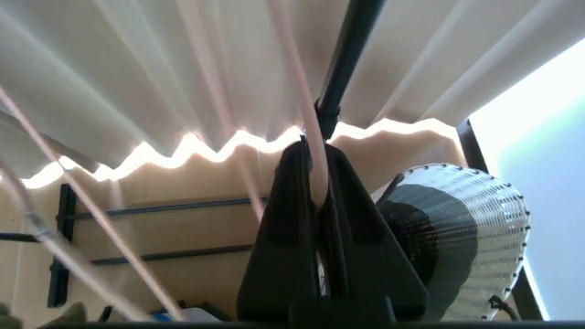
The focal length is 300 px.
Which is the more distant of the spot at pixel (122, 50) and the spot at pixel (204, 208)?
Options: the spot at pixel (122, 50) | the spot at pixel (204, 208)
the spot at pixel (204, 208)
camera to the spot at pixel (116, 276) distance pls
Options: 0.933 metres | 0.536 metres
0.933 metres
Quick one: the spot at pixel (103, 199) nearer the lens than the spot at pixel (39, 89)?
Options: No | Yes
No
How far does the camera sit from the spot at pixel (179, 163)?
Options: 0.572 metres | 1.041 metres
1.041 metres
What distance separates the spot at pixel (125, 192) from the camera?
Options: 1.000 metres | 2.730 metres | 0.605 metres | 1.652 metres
1.000 metres
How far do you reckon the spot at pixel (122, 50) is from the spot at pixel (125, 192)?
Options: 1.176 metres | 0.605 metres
0.605 metres
